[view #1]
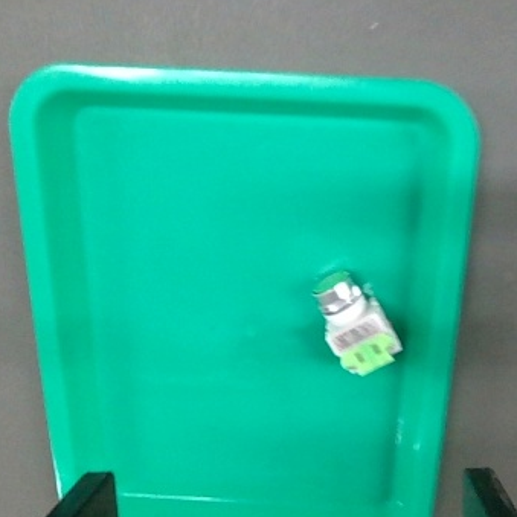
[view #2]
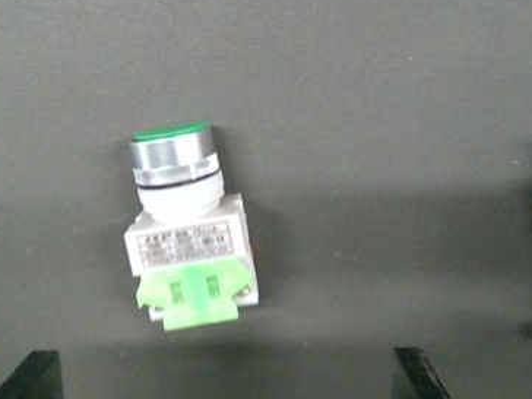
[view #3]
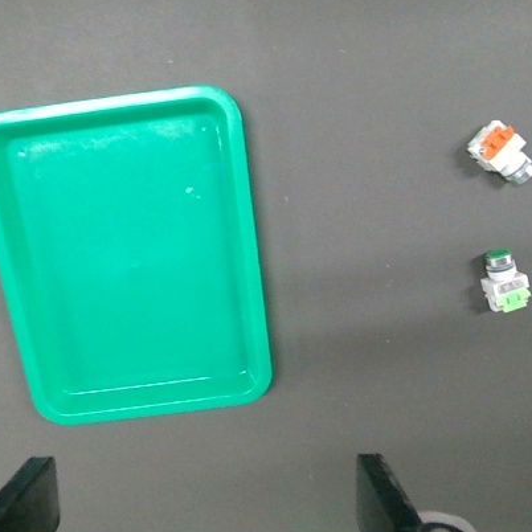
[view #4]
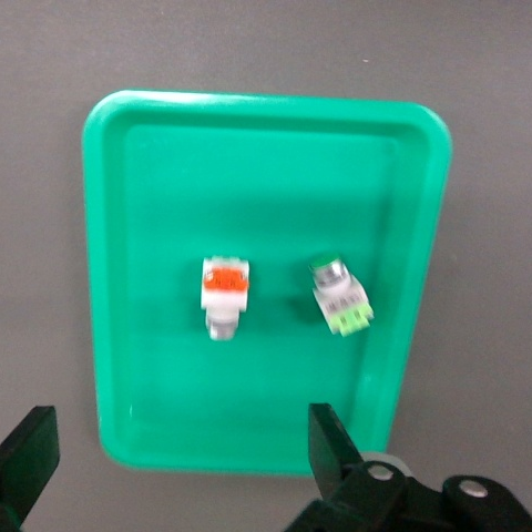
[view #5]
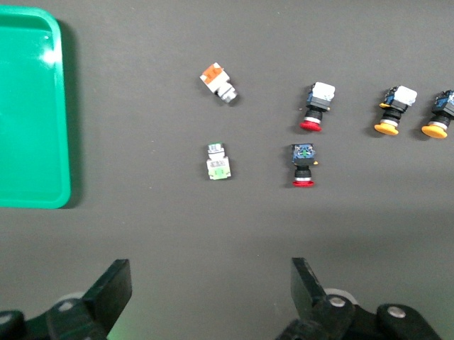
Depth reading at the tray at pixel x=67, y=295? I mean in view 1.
Around 374mm.

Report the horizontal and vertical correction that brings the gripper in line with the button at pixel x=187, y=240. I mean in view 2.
13mm left and 40mm up, then it's aligned.

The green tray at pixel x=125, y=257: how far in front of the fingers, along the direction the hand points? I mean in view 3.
389mm from the fingertips.

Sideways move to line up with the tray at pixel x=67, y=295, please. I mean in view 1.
That's 156mm left.

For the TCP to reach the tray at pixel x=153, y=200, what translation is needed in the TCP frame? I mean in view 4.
37mm left, 103mm up and 190mm forward, gripper frame.

